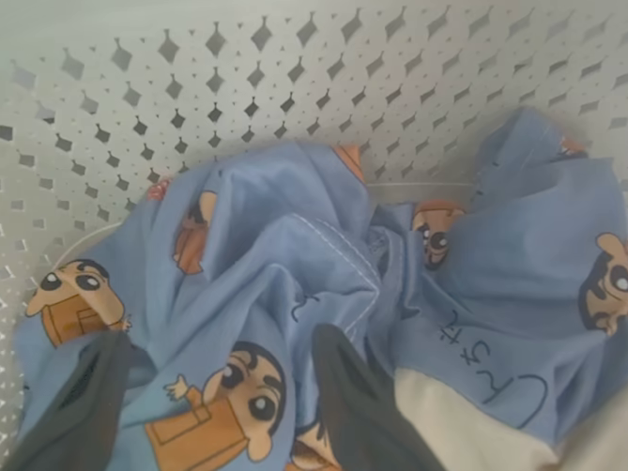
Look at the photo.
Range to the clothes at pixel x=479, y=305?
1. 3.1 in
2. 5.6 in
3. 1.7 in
2. 5.6 in
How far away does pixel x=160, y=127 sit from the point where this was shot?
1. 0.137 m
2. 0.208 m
1. 0.137 m
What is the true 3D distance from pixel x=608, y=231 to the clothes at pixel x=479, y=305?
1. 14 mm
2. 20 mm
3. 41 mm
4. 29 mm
3. 41 mm
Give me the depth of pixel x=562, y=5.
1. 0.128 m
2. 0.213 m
1. 0.128 m
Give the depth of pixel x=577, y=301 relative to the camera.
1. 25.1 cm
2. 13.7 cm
2. 13.7 cm
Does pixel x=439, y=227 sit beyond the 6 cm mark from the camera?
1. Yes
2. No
1. Yes
